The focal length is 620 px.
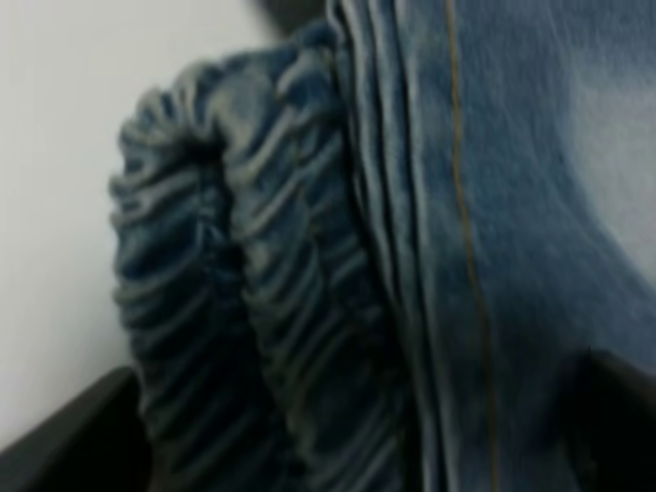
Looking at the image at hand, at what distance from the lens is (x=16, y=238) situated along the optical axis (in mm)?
97

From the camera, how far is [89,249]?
10.5 cm

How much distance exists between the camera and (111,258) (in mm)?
107

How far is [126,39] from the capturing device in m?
0.11

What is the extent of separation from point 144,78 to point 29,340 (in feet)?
0.16

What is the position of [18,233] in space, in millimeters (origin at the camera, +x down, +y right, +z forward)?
(-2, -48, 97)

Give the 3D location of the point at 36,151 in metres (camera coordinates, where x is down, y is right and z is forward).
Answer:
(-0.015, -0.046, 0.100)

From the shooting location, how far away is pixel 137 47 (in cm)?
11.3

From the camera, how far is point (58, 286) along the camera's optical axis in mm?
101

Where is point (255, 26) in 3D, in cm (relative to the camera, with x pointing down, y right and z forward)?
(-4.5, -1.5, 12.8)

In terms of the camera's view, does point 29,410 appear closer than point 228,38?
Yes

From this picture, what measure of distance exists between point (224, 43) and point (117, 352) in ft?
0.20

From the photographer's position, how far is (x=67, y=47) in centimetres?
10.5

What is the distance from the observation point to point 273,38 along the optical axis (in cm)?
13.1

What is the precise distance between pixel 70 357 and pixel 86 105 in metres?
0.04

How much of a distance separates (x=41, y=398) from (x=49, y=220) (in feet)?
0.09

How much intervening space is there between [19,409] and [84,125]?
47mm

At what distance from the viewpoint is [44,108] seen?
0.10 m
